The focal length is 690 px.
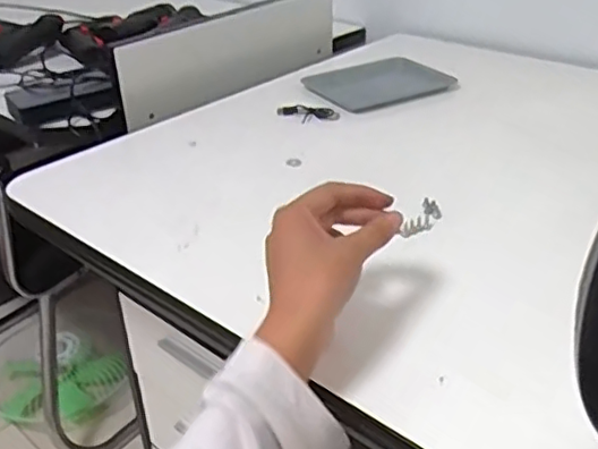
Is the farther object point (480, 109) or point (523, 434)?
point (480, 109)

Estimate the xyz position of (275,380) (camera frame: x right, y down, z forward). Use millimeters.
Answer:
(-12, 83, 367)

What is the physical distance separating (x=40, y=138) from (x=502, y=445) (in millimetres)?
642

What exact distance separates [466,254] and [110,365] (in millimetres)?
1063

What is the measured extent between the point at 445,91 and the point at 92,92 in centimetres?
43.6

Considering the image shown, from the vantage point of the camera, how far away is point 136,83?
0.83 meters

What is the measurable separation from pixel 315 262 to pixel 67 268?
2.644ft

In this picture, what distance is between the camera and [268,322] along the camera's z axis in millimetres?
392

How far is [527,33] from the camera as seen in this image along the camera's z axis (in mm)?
1944

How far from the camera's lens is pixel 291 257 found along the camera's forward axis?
16.09 inches

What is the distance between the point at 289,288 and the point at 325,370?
0.06 m

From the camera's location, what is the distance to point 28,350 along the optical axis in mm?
1461

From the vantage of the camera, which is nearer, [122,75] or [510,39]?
[122,75]

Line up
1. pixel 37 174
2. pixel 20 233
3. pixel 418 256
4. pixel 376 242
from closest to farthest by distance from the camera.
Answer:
pixel 376 242 → pixel 418 256 → pixel 37 174 → pixel 20 233

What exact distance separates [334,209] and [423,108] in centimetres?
42.3

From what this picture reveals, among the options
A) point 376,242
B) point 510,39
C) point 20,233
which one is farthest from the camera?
point 510,39

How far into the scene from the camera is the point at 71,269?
111.3 centimetres

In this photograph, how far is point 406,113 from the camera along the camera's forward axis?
825 mm

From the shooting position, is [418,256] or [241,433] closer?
[241,433]

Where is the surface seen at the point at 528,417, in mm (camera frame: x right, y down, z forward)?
(136, 115, 408)

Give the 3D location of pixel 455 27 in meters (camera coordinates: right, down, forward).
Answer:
(0.447, -0.560, 1.957)

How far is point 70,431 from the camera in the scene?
4.276 ft

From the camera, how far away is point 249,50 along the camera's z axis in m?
0.96
